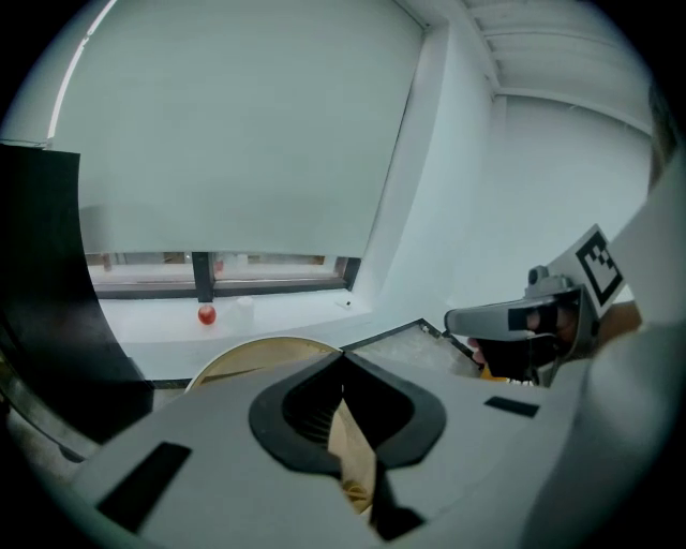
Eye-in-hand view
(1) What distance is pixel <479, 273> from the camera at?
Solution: 1298 mm.
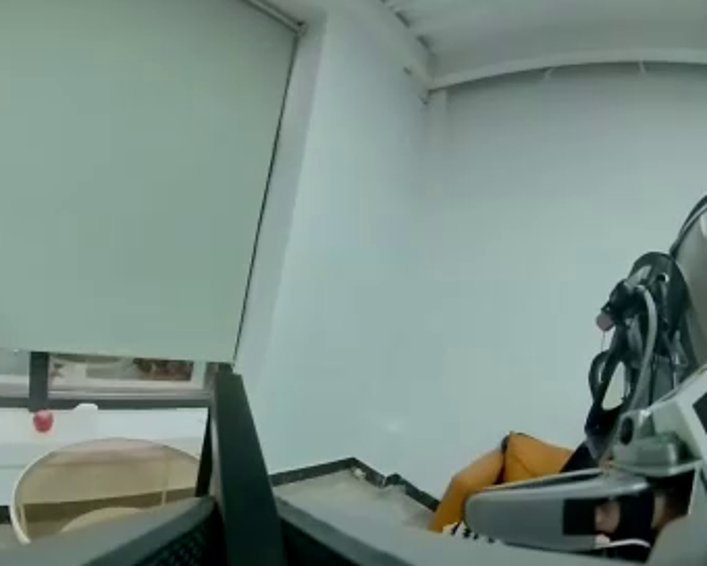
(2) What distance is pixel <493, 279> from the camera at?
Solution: 1919 mm.
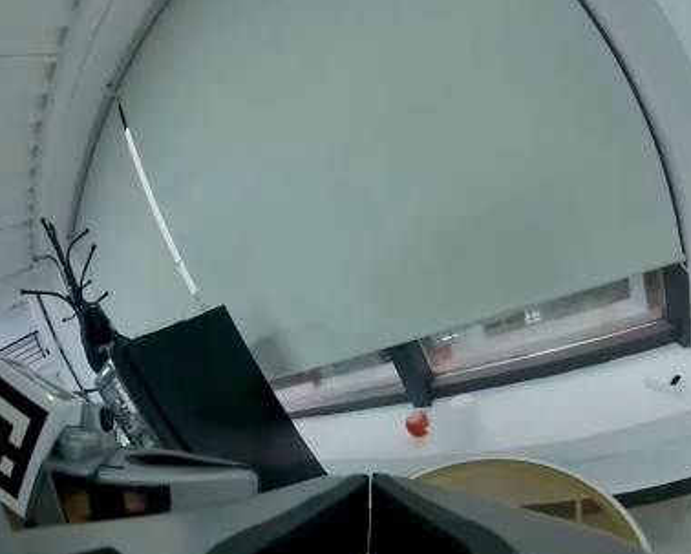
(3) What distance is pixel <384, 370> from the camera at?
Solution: 1226 mm.
